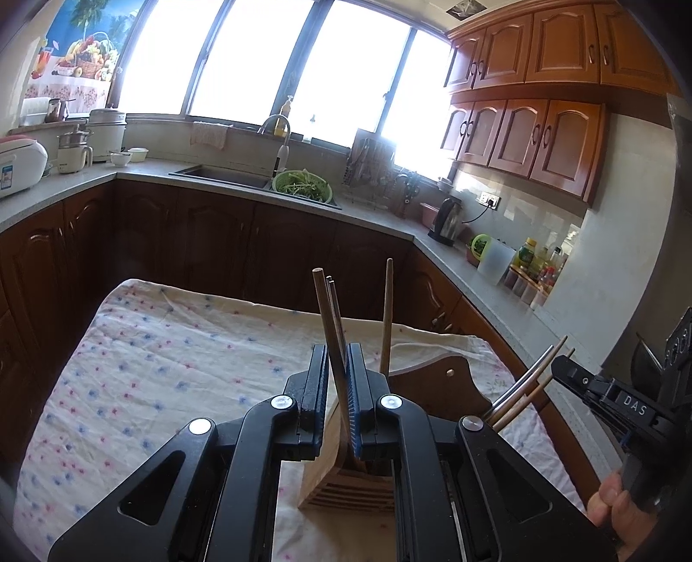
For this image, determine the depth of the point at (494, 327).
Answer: Maybe 63.9 cm.
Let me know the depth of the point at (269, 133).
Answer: Depth: 135.4 cm.
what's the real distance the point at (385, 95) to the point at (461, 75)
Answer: 55.7 cm or so.
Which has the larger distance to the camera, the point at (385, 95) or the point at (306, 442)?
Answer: That would be the point at (385, 95).
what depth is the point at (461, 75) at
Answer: The camera is 110.9 cm from the point at (461, 75).
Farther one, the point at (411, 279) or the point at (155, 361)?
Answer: The more distant is the point at (411, 279).
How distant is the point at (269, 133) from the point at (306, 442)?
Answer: roughly 162.6 cm
